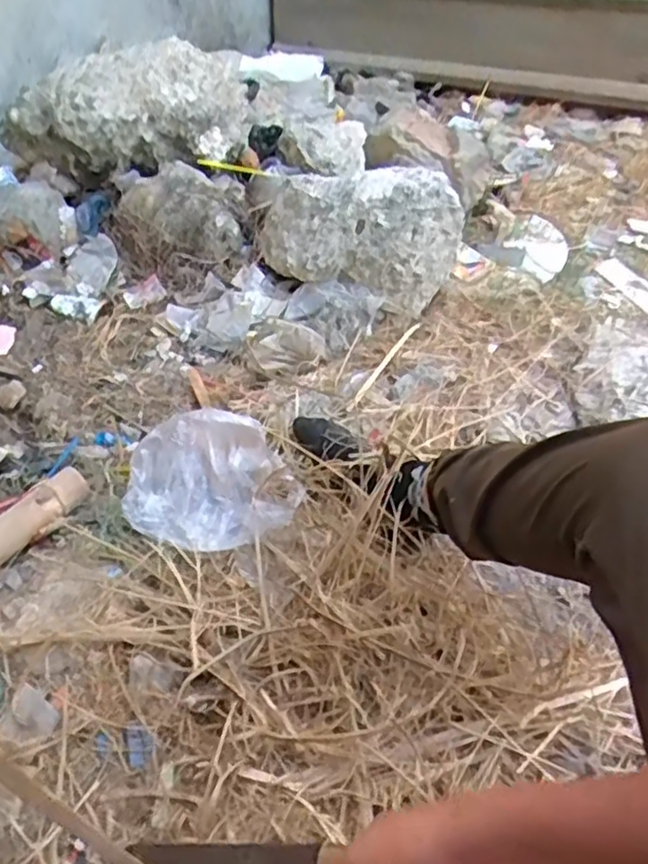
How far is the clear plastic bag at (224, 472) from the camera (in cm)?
85.1
